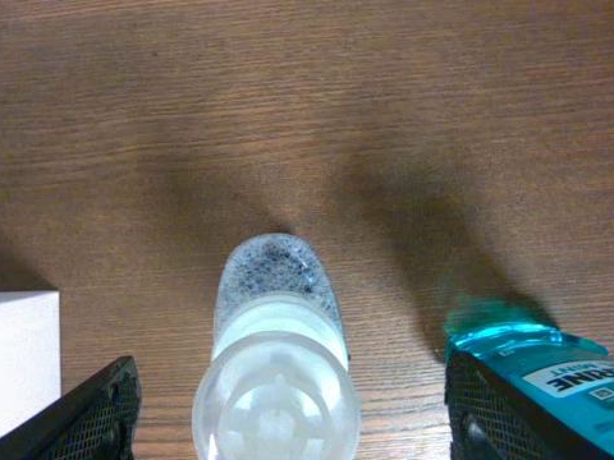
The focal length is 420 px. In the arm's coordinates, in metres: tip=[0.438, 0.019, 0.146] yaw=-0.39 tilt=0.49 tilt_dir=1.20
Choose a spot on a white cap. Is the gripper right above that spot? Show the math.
White cap: at (275, 410)
Spot straight below the gripper: (275, 381)
Gap right in the picture: about 0.001 m
Gap up in the picture: about -0.002 m
Picture right, in the arm's axes = (cos(yaw), sin(yaw)) = (cos(-0.39), sin(-0.39)) = (0.925, -0.380)
Picture up, in the arm's axes = (-sin(yaw), cos(yaw)) = (0.380, 0.925)
Move = gap right * picture right + gap up * picture up = 0.001 * (0.925, -0.380) + (-0.002) * (0.380, 0.925) = (0.000, -0.002) m
Goal = tip + move = (0.438, 0.019) + (0.000, -0.002) = (0.438, 0.017) m
Length of the move = sqrt(0.000^2 + (-0.002)^2) = 0.002 m
Lined up (within 0.02 m)? 0.002 < 0.02, so yes
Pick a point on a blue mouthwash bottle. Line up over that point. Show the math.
Blue mouthwash bottle: at (514, 403)
Spot straight below the gripper: (275, 381)
Gap right in the picture: about 0.042 m
Gap up in the picture: about 0.003 m
Picture right, in the arm's axes = (cos(yaw), sin(yaw)) = (cos(-0.39), sin(-0.39)) = (0.925, -0.380)
Picture up, in the arm's axes = (-sin(yaw), cos(yaw)) = (0.380, 0.925)
Move = gap right * picture right + gap up * picture up = 0.042 * (0.925, -0.380) + 0.003 * (0.380, 0.925) = (0.040, -0.013) m
Goal = tip + move = (0.438, 0.019) + (0.040, -0.013) = (0.478, 0.006) m
Length of the move = sqrt(0.040^2 + (-0.013)^2) = 0.042 m
Lined up before the move (within 0.02 m)? 0.042 >= 0.02, so no
